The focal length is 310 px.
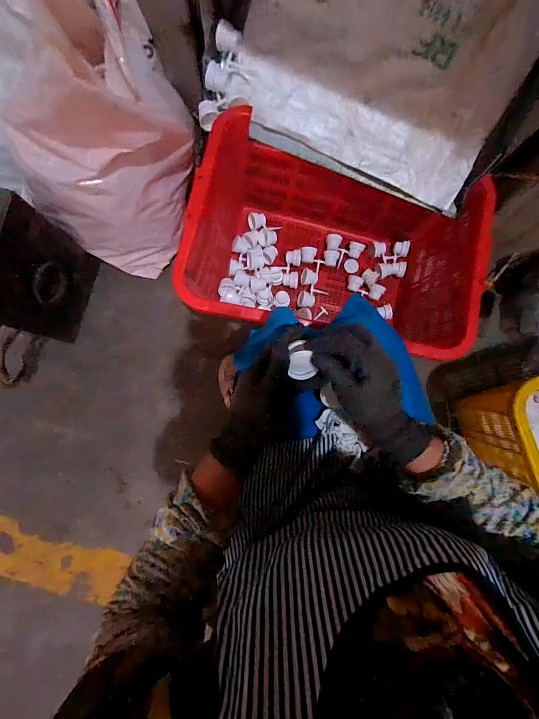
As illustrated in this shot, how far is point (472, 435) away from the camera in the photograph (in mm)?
867

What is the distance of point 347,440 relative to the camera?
1.352 feet

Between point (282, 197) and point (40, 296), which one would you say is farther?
point (282, 197)

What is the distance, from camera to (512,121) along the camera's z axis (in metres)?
0.610

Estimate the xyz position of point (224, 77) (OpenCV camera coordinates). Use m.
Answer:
(-0.095, -0.592, 0.652)

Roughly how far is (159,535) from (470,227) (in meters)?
0.847

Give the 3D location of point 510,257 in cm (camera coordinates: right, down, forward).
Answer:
(68.5, -28.9, 88.3)

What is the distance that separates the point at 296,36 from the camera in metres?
0.647

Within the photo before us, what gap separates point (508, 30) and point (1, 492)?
5.047ft

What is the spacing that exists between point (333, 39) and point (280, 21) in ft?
0.378

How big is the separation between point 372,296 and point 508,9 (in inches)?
23.31

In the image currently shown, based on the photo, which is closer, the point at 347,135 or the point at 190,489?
the point at 190,489

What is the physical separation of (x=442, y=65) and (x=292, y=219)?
1.454 feet

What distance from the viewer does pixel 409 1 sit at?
59.6cm

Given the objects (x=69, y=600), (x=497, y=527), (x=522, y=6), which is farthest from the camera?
(x=69, y=600)

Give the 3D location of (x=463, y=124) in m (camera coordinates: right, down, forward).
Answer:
(0.411, -0.498, 0.656)

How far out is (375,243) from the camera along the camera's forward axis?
907 millimetres

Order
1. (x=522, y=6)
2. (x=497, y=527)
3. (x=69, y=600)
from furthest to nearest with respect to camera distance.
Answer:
1. (x=69, y=600)
2. (x=522, y=6)
3. (x=497, y=527)

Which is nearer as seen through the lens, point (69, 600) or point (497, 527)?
point (497, 527)

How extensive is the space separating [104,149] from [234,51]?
0.342m

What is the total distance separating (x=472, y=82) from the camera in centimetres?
63.4

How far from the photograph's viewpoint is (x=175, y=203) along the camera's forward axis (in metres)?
0.761

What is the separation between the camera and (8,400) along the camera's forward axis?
828mm
